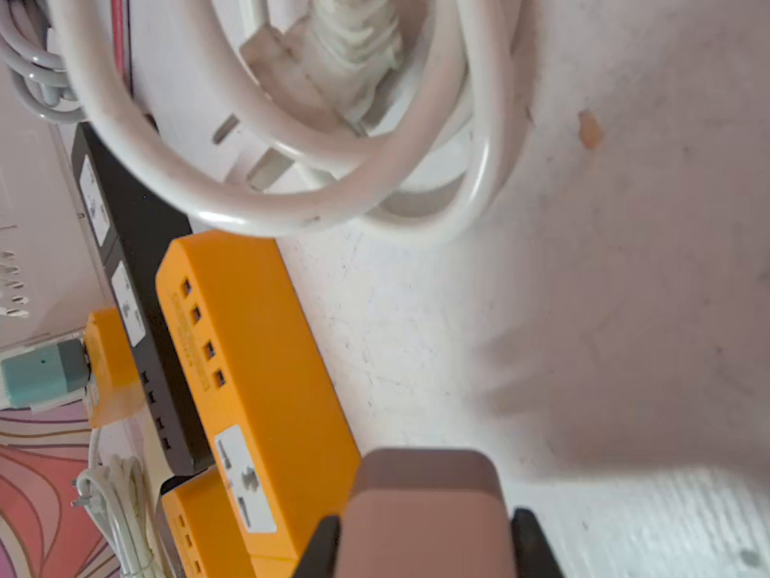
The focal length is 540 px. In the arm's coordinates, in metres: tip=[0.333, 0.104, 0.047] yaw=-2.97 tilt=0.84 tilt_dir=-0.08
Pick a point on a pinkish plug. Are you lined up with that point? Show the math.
Pinkish plug: at (424, 574)
Going straight down, the gripper lands at: (549, 451)
Error right in the image ~ 0.014 m, after correcting for the viewing angle (in raw pixels, the point is left of the landing spot)
Error up in the image ~ 0.014 m, after correcting for the viewing angle (in raw pixels, the point is below the landing spot)
Image right, in the arm's axes = (cos(yaw), sin(yaw)) = (cos(-2.97), sin(-2.97)) = (-0.985, -0.171)
Image up, in the arm's axes = (-sin(yaw), cos(yaw)) = (0.171, -0.985)
Move = error right * image right + error up * image up = 0.014 * (-0.985, -0.171) + 0.014 * (0.171, -0.985) = (-0.011, -0.016) m
Goal = tip + move = (0.333, 0.104) + (-0.011, -0.016) = (0.322, 0.088) m
Distance to move = sqrt((-0.011)**2 + (-0.016)**2) = 0.019 m
Lined up (within 0.02 m)? 0.019 < 0.02, so yes
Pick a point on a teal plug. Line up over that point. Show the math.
Teal plug: at (44, 380)
Going straight down, the gripper lands at: (549, 451)
Error right in the image ~ -0.348 m
Error up in the image ~ -0.107 m, after correcting for the viewing angle (in raw pixels, the point is above the landing spot)
Image right, in the arm's axes = (cos(yaw), sin(yaw)) = (cos(-2.97), sin(-2.97)) = (-0.985, -0.171)
Image up, in the arm's axes = (-sin(yaw), cos(yaw)) = (0.171, -0.985)
Move = error right * image right + error up * image up = -0.348 * (-0.985, -0.171) + (-0.107) * (0.171, -0.985) = (0.324, 0.165) m
Goal = tip + move = (0.333, 0.104) + (0.324, 0.165) = (0.657, 0.269) m
Distance to move = sqrt(0.324**2 + 0.165**2) = 0.364 m
Already lined up (within 0.02 m)? 0.364 >= 0.02, so no
